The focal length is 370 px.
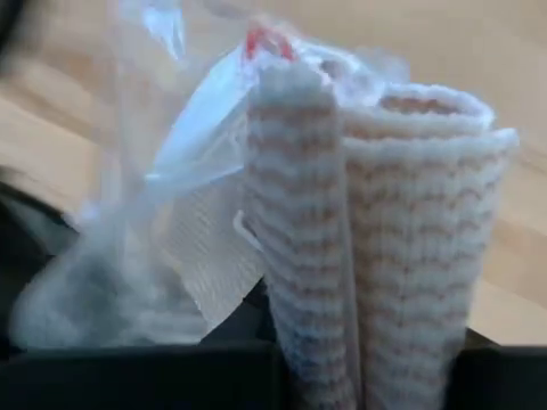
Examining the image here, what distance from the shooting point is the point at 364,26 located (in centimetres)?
19.6

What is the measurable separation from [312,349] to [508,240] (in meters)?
0.21

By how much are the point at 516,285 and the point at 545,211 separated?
0.06 m

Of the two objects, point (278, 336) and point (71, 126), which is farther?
point (71, 126)

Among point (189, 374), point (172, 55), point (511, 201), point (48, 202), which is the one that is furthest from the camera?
point (48, 202)

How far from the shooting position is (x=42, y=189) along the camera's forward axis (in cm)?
36.2

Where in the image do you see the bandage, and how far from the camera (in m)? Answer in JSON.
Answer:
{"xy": [384, 239], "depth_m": 0.058}

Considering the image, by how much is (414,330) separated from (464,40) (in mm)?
176

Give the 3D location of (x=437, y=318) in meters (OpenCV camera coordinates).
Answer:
(0.027, 0.019, 0.060)

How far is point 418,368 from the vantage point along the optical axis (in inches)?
2.11

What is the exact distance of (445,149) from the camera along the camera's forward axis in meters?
0.05

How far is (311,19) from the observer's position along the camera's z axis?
204mm

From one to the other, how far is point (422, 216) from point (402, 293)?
0.01m

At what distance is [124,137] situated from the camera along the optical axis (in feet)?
0.96

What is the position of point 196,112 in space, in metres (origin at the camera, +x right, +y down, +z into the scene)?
(-0.053, -0.064, 0.254)

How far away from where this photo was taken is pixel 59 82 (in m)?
0.29

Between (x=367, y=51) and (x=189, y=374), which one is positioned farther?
(x=367, y=51)

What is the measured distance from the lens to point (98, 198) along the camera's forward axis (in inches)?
13.19
